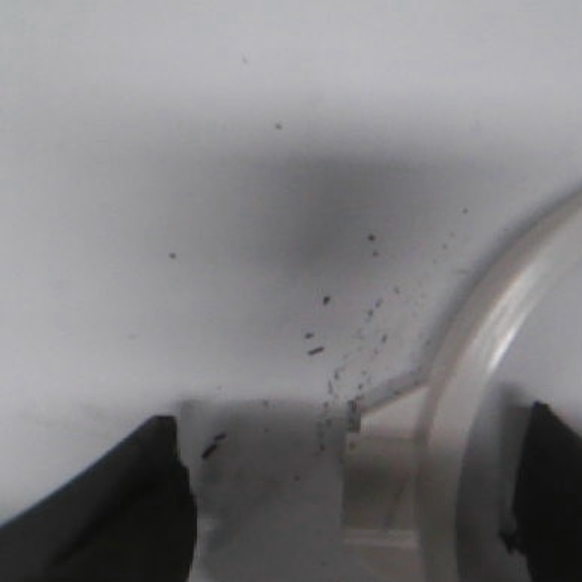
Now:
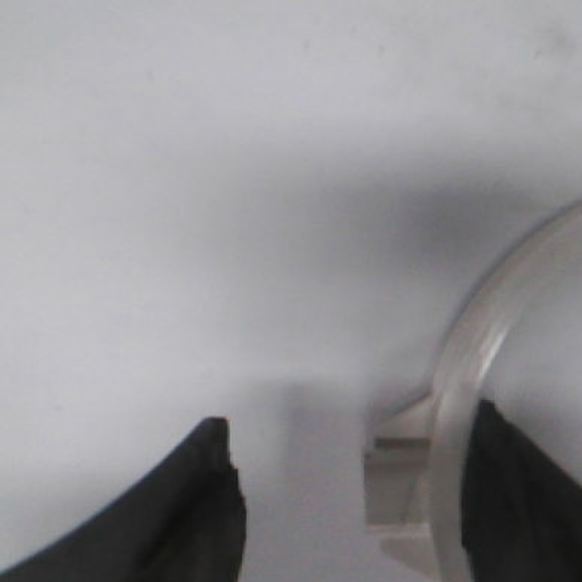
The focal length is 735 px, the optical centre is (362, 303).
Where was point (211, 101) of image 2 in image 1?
out of view
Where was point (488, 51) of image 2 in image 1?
out of view
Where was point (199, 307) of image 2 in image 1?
out of view
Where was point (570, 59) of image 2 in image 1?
out of view
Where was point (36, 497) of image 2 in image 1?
out of view
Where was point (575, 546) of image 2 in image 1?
on the gripper
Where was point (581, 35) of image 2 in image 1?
out of view
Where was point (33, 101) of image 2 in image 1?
out of view
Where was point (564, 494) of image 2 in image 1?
on the gripper
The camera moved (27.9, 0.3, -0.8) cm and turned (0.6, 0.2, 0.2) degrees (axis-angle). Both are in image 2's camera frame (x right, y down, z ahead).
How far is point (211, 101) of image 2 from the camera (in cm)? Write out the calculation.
In image 1: out of view, so can't triangulate
Estimated depth ≈ 14.2 cm
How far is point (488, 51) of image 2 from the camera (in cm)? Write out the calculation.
In image 1: out of view, so can't triangulate
Estimated depth ≈ 14.2 cm
